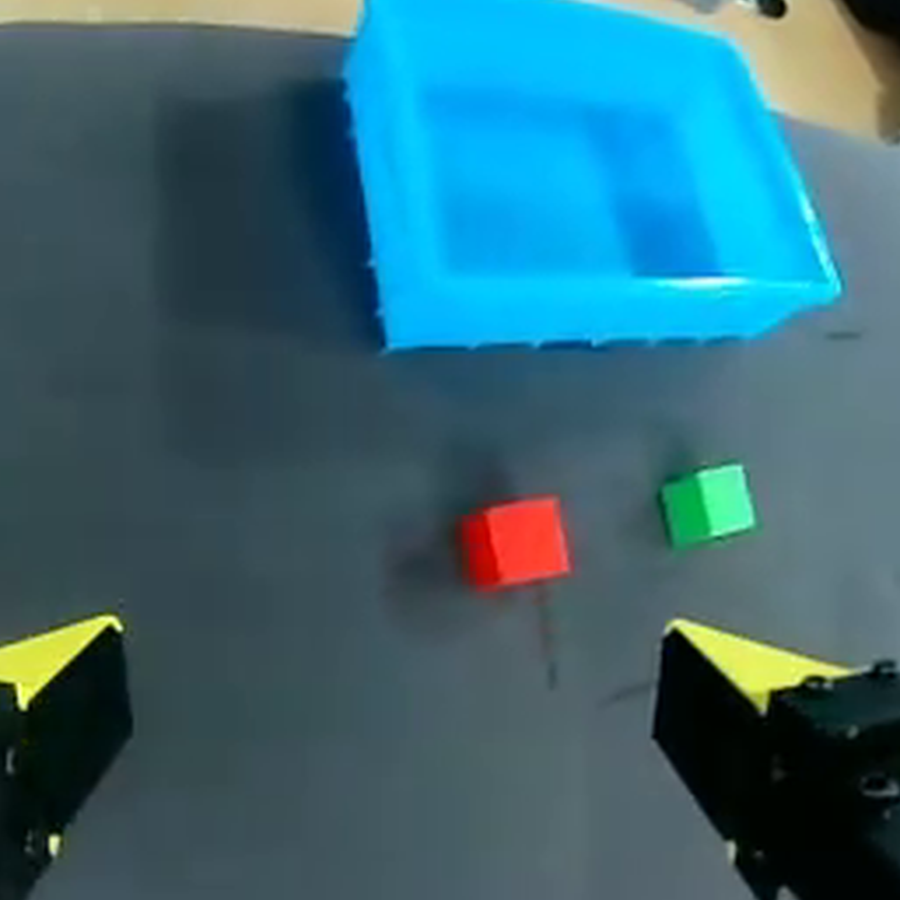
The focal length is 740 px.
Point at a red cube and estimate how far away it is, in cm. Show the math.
Pixel: (516, 544)
Endpoints: (502, 501), (522, 586)
Size in pixels = √((522 - 502)² + (586 - 501)²) = 87 px
True size ≈ 3.3 cm
Depth = focal length · true size / size in pixels = 740 · 3.3 / 87 = 28.1 cm
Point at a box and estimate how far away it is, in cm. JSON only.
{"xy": [590, 292], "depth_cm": 26.9}
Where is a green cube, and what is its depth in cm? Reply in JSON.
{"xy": [709, 506], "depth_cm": 29.8}
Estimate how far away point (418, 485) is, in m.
0.30
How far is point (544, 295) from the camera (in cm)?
26.9
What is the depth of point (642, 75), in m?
0.38
